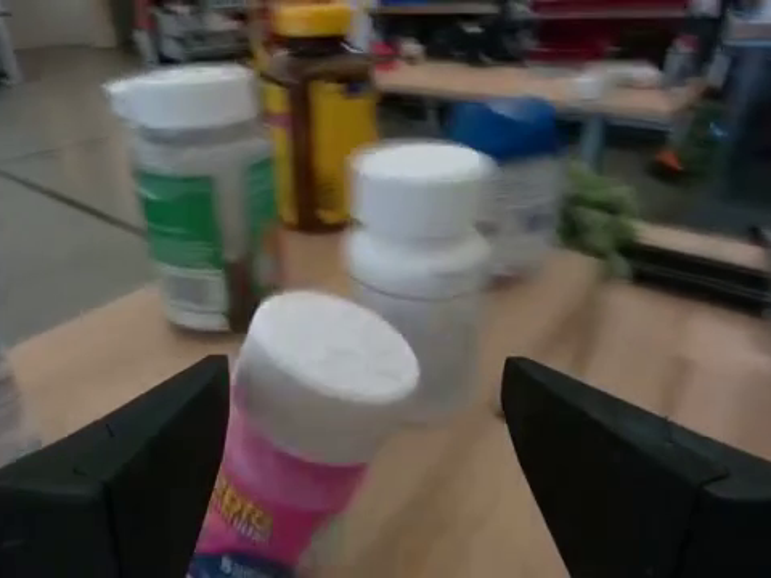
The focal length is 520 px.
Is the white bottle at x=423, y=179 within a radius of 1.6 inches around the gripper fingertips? No.
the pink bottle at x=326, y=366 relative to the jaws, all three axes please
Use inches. Left by 0.4 inches, up by 0.3 inches, back by 0.2 inches.
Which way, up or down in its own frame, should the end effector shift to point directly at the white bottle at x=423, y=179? Up.
